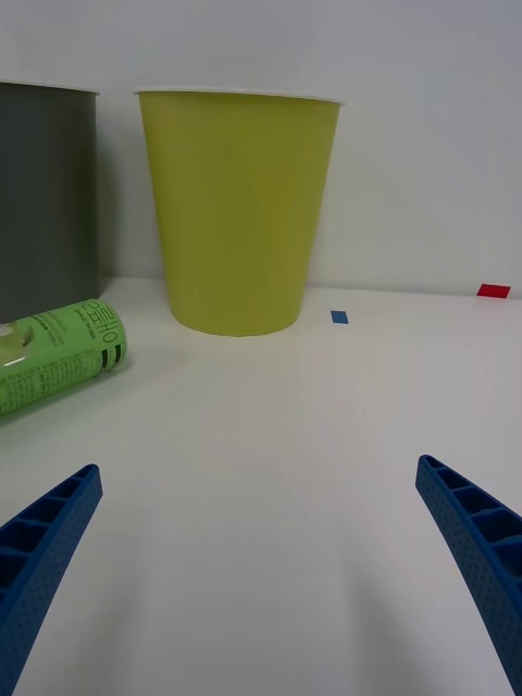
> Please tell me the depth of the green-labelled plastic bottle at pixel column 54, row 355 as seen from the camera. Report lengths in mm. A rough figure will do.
The distance from the camera to the green-labelled plastic bottle at pixel column 54, row 355 is 319 millimeters.
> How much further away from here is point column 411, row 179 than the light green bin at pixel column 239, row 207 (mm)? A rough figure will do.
Along the optical axis, point column 411, row 179 is offset behind the light green bin at pixel column 239, row 207 by 156 millimeters.
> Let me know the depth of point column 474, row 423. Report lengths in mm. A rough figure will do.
Along the camera's viewing axis, point column 474, row 423 is 348 millimeters out.
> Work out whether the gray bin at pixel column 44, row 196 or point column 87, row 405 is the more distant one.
When the gray bin at pixel column 44, row 196 and point column 87, row 405 are compared by camera distance, the farther is the gray bin at pixel column 44, row 196.
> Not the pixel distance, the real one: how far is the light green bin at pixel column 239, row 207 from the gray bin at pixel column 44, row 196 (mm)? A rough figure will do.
From the light green bin at pixel column 239, row 207 to the gray bin at pixel column 44, row 196 it is 196 millimeters.
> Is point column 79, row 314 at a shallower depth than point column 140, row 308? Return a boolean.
True
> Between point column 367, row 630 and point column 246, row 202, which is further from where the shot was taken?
Comparing point column 246, row 202 with point column 367, row 630, the object at greater depth is point column 246, row 202.
